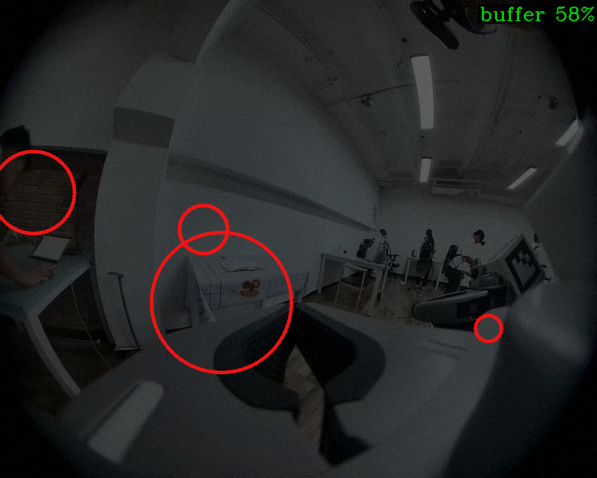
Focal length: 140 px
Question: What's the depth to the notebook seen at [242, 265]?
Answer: 0.93m

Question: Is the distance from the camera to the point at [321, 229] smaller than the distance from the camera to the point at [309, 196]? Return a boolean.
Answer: False

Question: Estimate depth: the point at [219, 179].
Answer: 1.05m

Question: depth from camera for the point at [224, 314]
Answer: 1.21m

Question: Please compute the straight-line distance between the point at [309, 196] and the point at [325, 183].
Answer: 0.45m

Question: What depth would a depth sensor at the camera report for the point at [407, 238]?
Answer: 3.88m

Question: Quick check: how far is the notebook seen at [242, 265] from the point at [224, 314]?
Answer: 0.71m

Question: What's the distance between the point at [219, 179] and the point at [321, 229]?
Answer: 1.60m

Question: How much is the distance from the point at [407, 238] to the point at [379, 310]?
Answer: 3.30m

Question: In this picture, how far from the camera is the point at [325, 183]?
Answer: 1.95m

